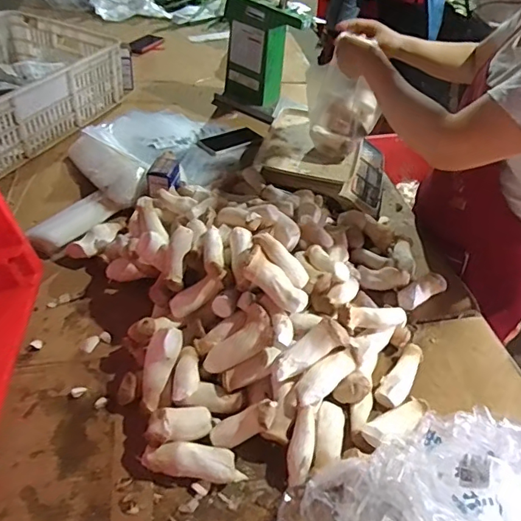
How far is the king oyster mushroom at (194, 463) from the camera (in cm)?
60.6
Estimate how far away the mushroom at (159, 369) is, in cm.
66.0
